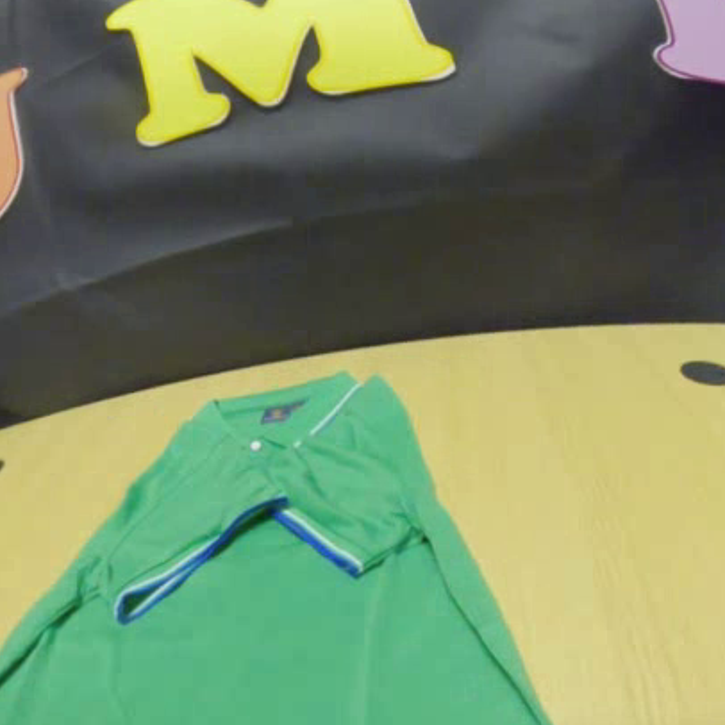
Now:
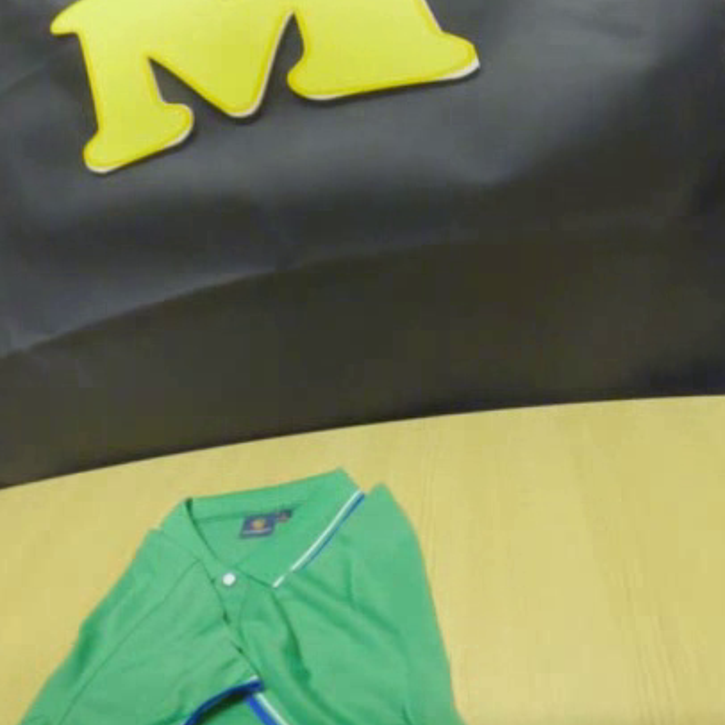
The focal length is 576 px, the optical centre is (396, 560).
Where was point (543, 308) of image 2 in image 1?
[504, 254]
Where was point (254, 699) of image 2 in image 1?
[280, 514]
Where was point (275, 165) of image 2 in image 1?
[294, 144]
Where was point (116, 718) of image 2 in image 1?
[161, 545]
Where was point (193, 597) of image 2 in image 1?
[225, 459]
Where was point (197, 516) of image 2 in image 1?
[224, 410]
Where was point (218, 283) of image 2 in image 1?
[244, 234]
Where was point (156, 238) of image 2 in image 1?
[193, 198]
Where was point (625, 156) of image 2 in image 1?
[568, 136]
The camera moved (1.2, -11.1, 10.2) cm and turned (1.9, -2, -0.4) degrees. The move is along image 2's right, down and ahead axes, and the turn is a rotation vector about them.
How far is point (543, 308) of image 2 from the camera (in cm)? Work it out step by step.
Same point in image 1: (504, 254)
Lens distortion: too large to triangulate
Depth by eye: about 44.1 cm
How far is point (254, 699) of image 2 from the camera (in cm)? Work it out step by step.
Same point in image 1: (280, 514)
Lens distortion: too large to triangulate
Depth by eye: about 29.4 cm
